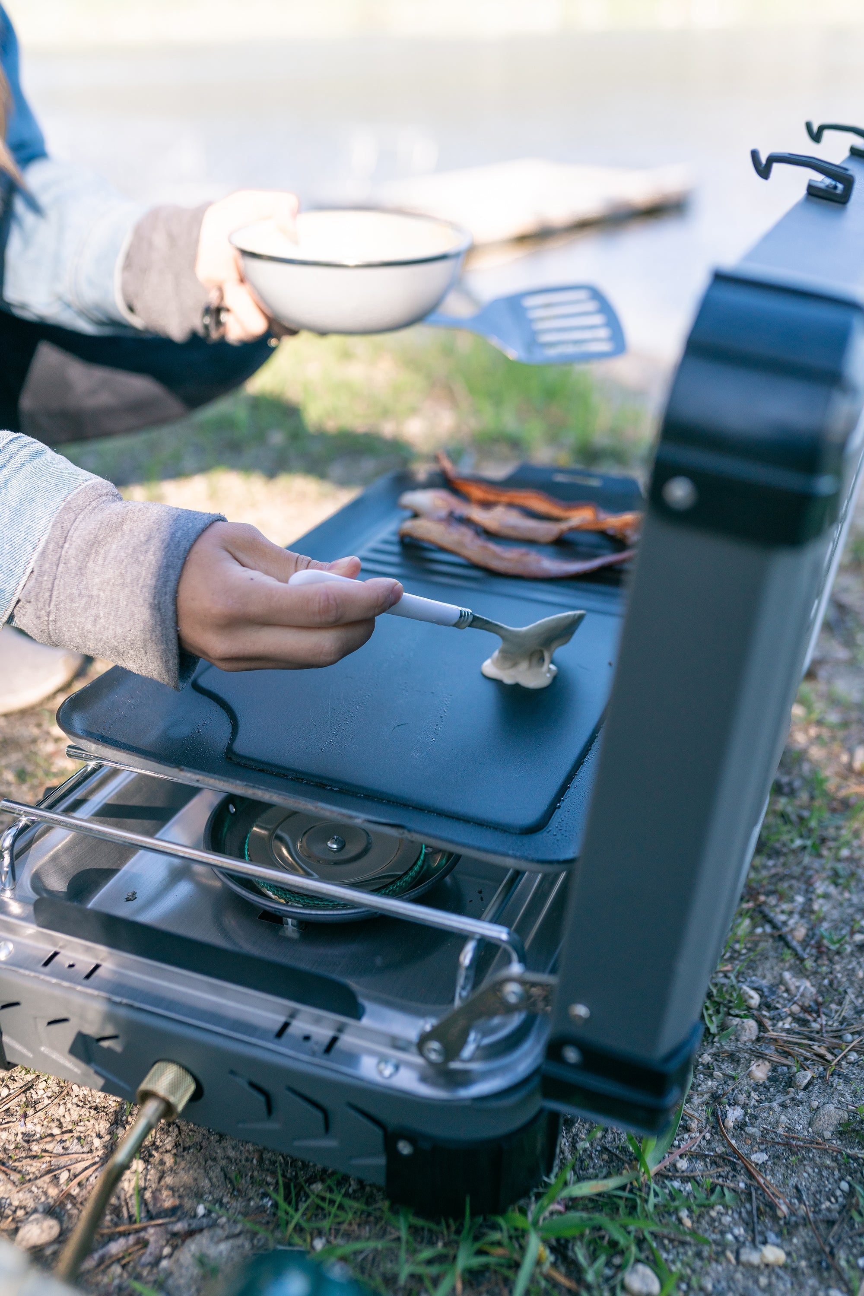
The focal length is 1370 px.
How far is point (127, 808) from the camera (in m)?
0.72
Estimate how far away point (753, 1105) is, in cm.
68.7
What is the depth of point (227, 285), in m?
0.95
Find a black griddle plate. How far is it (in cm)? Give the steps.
Pixel: (401, 705)
Endpoints: (74, 736), (608, 674)
Apparent size = sqrt((608 - 74)^2 + (736 - 674)^2) = 538 px
Physical size ≈ 27.4 cm
Depth = focal length * physical size / apparent size = 1370 * 27.4 / 538 = 69.8 cm
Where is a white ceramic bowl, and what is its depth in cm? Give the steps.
Pixel: (353, 268)
Endpoints: (244, 271), (461, 263)
Apparent size = sqrt((461 - 244)^2 + (271 - 263)^2) = 217 px
Physical size ≈ 13.9 cm
Depth = focal length * physical size / apparent size = 1370 * 13.9 / 217 = 87.8 cm
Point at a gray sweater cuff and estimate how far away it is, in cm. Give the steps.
Pixel: (113, 582)
Endpoints: (103, 481), (121, 665)
Apparent size = sqrt((121 - 103)^2 + (665 - 481)^2) = 185 px
Physical size ≈ 8.6 cm
Depth = focal length * physical size / apparent size = 1370 * 8.6 / 185 = 63.7 cm
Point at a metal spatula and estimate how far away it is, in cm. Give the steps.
Pixel: (547, 325)
Endpoints: (425, 320), (622, 331)
Apparent size = sqrt((622 - 425)^2 + (331 - 320)^2) = 197 px
Physical size ≈ 14.1 cm
Depth = focal length * physical size / apparent size = 1370 * 14.1 / 197 = 98.1 cm
